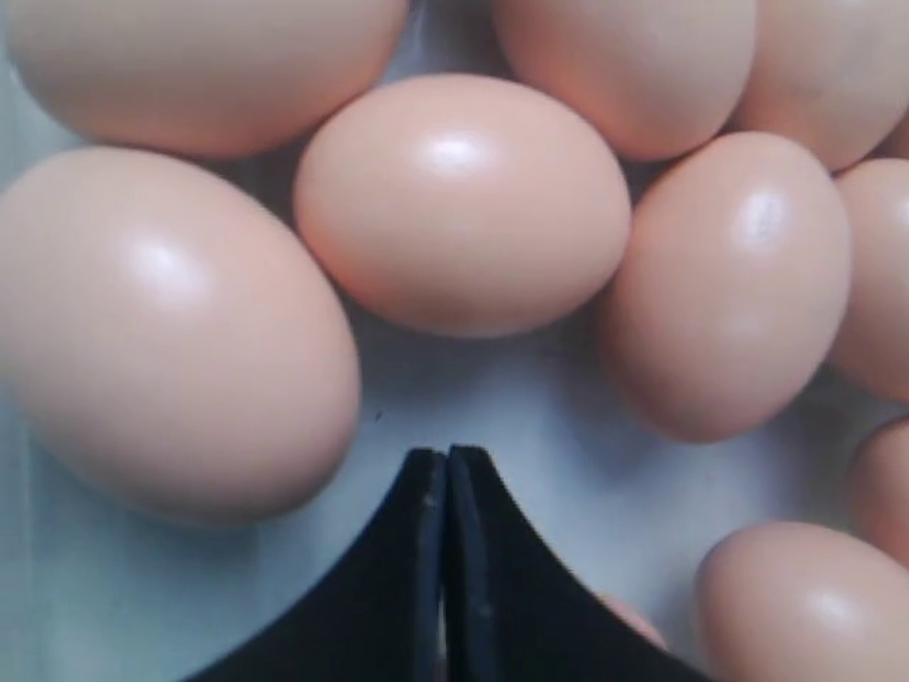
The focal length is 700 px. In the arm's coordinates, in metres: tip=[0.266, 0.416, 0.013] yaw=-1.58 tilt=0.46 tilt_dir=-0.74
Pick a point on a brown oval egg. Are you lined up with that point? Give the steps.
Brown oval egg: at (178, 354)
Going straight down, the gripper lands at: (410, 465)
Offset right in the picture ≈ -0.042 m
Offset up in the picture ≈ 0.027 m
Picture right, in the arm's axes = (cos(yaw), sin(yaw)) = (cos(-1.58), sin(-1.58)) = (-0.009, -1.000)
Picture up, in the arm's axes = (-sin(yaw), cos(yaw)) = (1.000, -0.009)
Move = offset right * picture right + offset up * picture up = -0.042 * (-0.009, -1.000) + 0.027 * (1.000, -0.009) = (0.027, 0.042) m
Goal = tip + move = (0.266, 0.416) + (0.027, 0.042) = (0.293, 0.458) m
Length of the move = sqrt(0.027^2 + 0.042^2) = 0.050 m
Lined up (within 0.02 m)? 0.050 >= 0.02, so no
